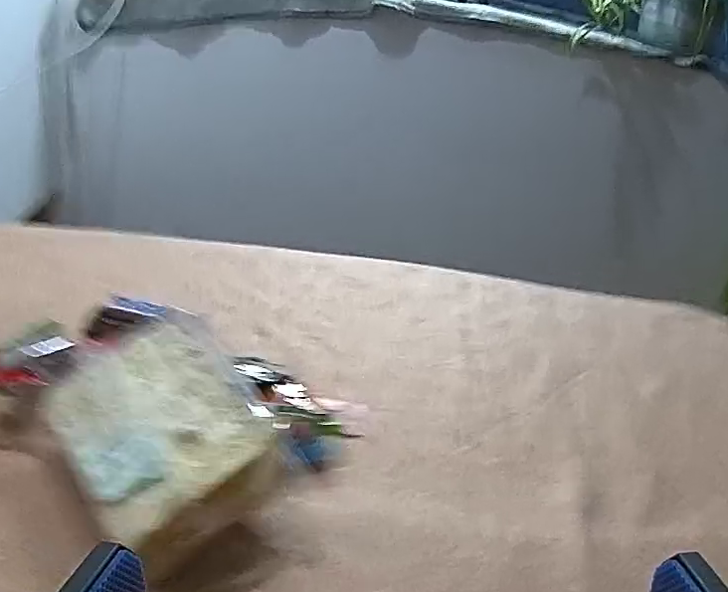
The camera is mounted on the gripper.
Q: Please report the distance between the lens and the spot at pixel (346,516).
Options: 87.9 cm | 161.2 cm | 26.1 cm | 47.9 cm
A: 26.1 cm
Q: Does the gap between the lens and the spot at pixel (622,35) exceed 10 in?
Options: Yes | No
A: Yes
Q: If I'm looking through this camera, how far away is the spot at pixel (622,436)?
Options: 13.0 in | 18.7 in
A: 13.0 in
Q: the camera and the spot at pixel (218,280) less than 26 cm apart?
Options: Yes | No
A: No
